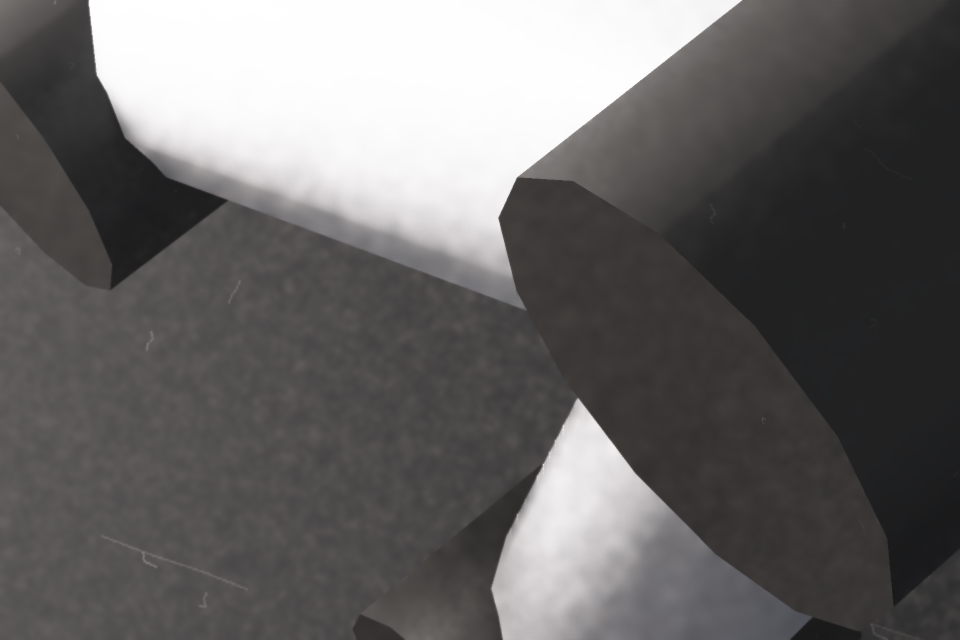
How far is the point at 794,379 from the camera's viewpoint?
0.415 meters

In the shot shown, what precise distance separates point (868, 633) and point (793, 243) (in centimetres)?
49.1

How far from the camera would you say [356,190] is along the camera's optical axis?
21.82 inches

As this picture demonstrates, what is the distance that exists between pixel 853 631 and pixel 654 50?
299 mm

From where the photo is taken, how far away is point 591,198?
432 millimetres

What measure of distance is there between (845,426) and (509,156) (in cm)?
10.8

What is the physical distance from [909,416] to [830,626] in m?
0.322

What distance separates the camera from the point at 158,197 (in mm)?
655

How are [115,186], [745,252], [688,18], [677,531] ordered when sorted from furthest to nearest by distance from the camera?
[115,186]
[677,531]
[688,18]
[745,252]

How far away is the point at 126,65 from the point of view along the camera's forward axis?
625 mm

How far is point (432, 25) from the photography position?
0.532m

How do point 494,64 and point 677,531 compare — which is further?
point 677,531

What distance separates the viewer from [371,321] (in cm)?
94.3

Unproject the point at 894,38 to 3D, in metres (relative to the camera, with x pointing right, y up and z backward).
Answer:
(0.060, 0.041, -0.434)

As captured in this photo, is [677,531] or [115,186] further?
[115,186]

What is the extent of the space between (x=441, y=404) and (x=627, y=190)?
1.655 feet

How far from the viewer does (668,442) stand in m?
0.473

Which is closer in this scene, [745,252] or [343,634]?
[745,252]

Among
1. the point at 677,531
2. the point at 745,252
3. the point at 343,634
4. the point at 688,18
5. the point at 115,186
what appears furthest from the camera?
the point at 343,634

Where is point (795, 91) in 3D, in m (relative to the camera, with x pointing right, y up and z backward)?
(0.046, 0.033, -0.433)

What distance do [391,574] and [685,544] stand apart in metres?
0.361

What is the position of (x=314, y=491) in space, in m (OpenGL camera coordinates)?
(-0.051, -0.052, -0.918)

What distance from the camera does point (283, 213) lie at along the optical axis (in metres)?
0.602
